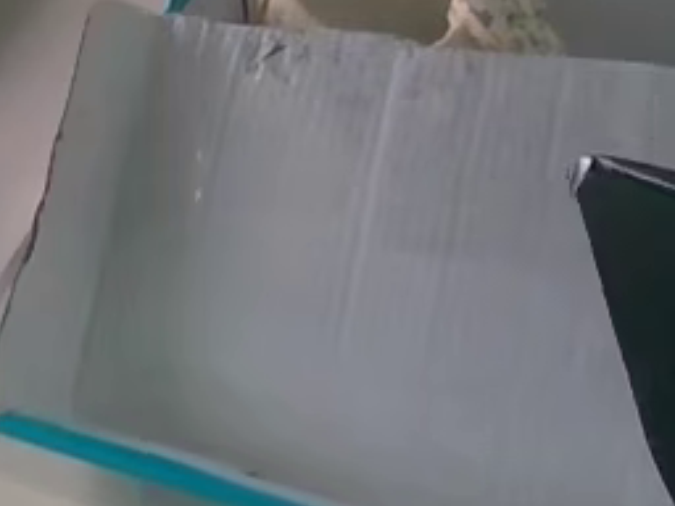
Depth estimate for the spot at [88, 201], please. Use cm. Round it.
29
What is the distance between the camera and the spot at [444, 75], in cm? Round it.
28
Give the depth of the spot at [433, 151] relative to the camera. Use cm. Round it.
28
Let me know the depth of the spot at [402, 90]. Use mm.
285
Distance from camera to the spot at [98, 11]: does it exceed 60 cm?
no
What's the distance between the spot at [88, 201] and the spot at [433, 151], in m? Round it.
0.10
